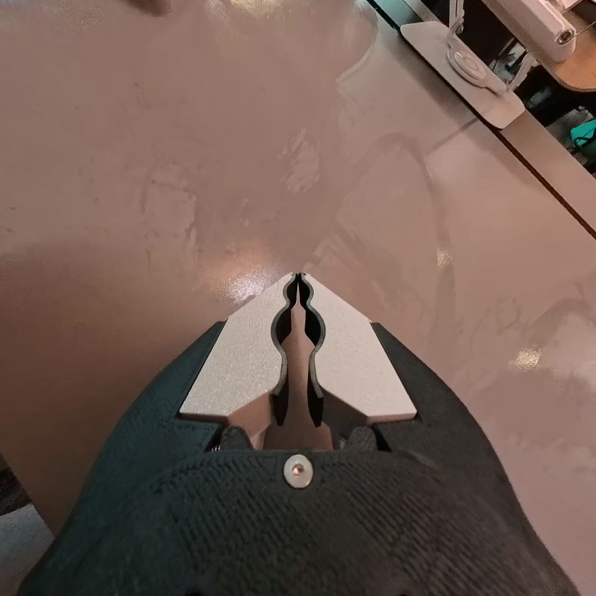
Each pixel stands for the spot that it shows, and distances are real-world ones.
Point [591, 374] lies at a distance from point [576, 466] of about 101 millimetres.
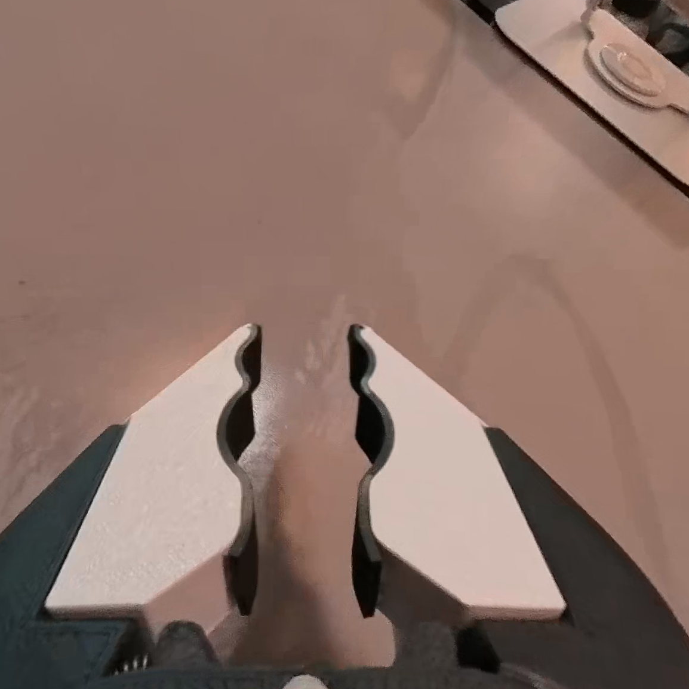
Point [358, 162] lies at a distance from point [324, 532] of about 211 millimetres.
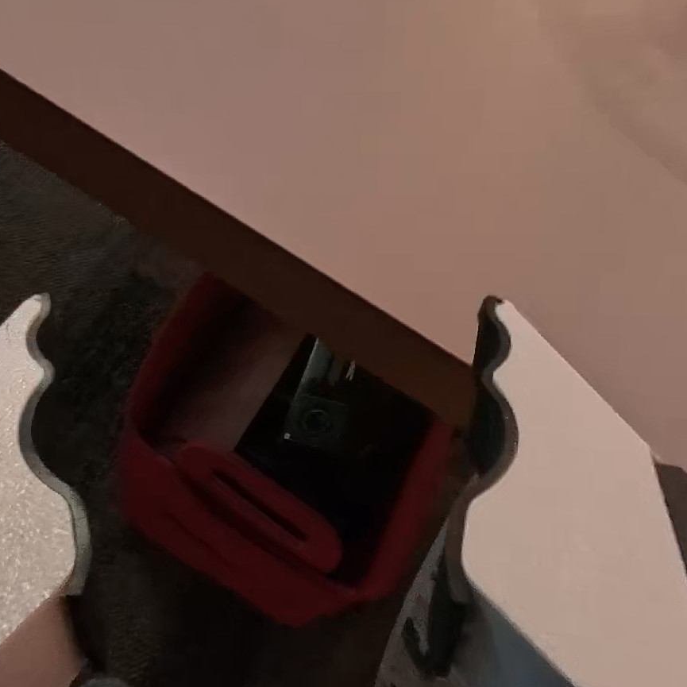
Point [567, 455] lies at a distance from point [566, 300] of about 147 millimetres.
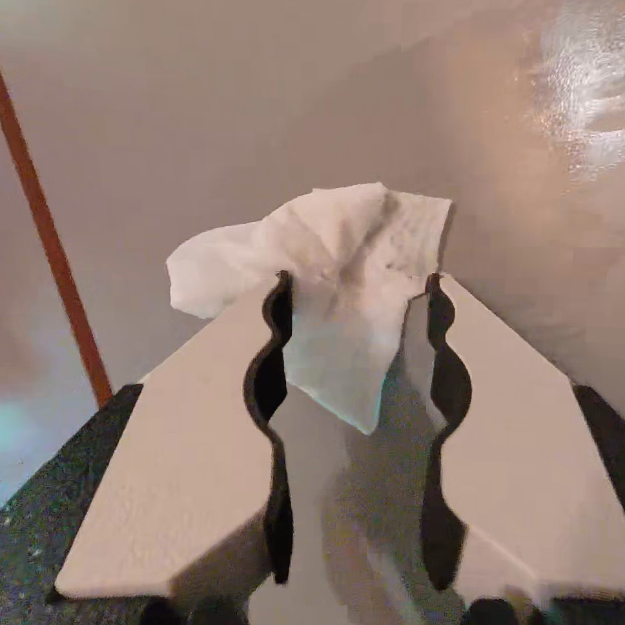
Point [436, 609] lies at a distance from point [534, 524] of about 114 millimetres.
